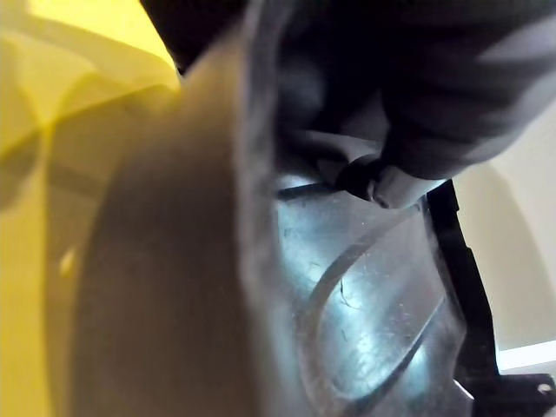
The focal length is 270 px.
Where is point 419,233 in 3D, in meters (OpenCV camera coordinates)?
(0.078, 0.006, 0.157)

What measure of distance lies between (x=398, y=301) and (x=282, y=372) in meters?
0.088

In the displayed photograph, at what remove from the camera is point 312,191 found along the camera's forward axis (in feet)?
0.329

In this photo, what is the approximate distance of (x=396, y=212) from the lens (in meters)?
0.142

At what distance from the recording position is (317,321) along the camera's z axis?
9.6 centimetres

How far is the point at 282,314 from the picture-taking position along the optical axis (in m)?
0.075

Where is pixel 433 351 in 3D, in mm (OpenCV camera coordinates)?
(77, 66, 140)

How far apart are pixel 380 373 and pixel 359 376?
0.043 ft

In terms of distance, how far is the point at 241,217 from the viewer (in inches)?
2.36

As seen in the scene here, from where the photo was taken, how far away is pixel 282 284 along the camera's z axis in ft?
0.268

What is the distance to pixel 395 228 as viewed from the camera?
14.0cm

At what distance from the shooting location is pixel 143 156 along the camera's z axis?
0.064 meters

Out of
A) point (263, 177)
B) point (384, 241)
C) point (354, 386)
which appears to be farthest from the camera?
point (384, 241)

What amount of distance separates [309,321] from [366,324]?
1.35 inches

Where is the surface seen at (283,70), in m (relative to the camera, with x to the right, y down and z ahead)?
(0.000, -0.036, 0.064)

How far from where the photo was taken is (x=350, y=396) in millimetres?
103

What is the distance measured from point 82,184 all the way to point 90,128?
13 mm

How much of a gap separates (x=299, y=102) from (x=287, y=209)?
0.111 feet

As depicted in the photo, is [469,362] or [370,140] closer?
[370,140]

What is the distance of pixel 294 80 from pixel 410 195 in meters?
0.043

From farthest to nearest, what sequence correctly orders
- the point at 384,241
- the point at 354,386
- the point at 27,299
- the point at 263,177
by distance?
the point at 384,241 → the point at 354,386 → the point at 263,177 → the point at 27,299

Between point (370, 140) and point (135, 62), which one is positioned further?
point (370, 140)

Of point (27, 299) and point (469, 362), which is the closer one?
point (27, 299)
